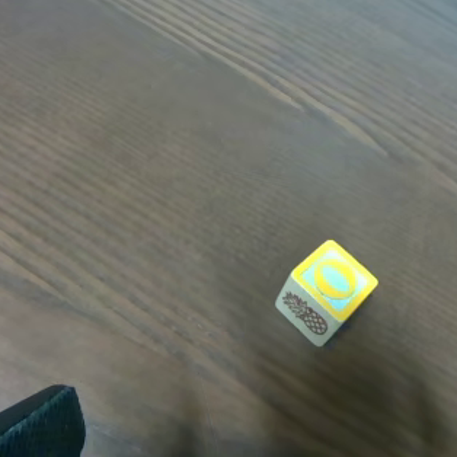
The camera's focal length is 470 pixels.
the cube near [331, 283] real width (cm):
4.0
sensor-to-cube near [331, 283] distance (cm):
19.7
